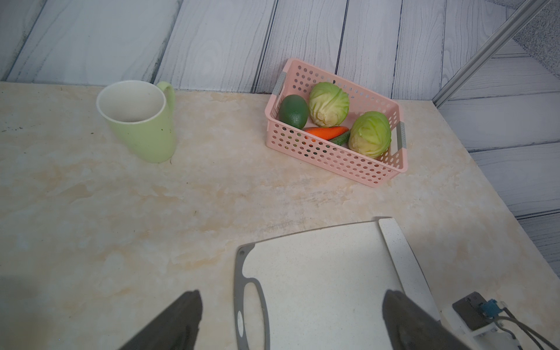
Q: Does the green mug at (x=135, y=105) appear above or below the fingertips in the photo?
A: above
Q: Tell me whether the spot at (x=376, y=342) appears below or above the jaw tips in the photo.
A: below
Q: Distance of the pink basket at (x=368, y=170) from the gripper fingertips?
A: ~34.7 cm
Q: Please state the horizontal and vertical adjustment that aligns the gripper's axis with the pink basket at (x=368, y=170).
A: right: 16.6 cm, then down: 6.9 cm
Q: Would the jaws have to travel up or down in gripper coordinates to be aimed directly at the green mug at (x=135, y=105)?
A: up
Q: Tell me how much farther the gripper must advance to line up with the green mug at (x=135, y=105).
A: ~25.6 cm
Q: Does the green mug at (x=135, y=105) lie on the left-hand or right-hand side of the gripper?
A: left
